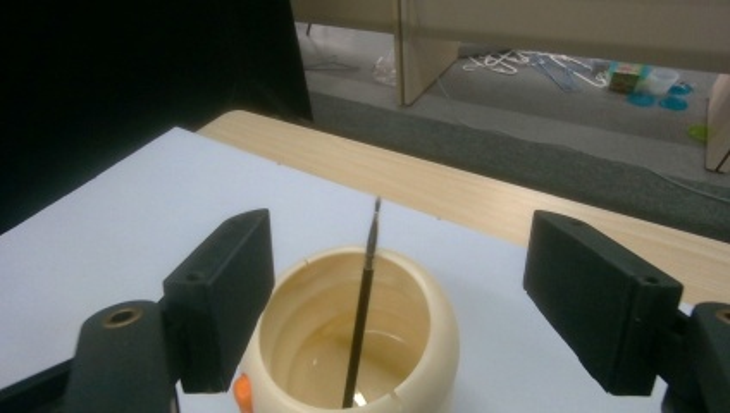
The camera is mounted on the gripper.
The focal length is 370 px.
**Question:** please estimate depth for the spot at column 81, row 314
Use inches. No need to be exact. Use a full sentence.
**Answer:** The camera sees the spot at column 81, row 314 at a depth of 12 in.

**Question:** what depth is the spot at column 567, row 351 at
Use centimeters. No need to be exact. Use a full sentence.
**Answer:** From the viewpoint of this photo, the spot at column 567, row 351 is 25 cm away.

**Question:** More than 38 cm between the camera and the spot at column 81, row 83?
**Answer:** yes

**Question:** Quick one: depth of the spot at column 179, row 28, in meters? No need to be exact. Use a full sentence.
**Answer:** The spot at column 179, row 28 lies at roughly 1.02 m from the camera.

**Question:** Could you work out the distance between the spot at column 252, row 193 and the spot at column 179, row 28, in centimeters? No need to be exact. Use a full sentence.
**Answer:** The segment joining the spot at column 252, row 193 and the spot at column 179, row 28 has a length of 87 cm.

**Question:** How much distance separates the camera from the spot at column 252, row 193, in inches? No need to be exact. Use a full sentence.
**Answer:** From the lens, the spot at column 252, row 193 is about 16 in away.

